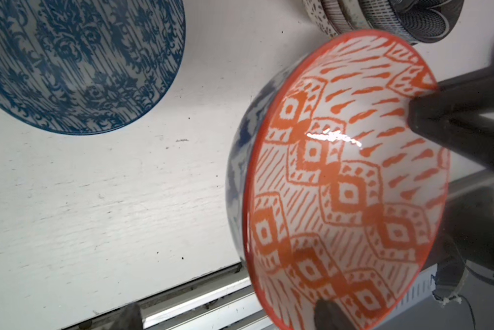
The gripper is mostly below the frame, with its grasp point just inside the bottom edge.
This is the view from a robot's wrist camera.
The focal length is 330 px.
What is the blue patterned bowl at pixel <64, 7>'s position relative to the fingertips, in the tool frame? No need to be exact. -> Left: 4 inches, up: 2 inches and forward: 6 inches
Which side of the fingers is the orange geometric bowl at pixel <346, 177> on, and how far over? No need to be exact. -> Right: 2 inches
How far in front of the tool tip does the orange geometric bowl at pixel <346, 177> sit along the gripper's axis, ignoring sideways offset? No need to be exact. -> Roughly 3 inches
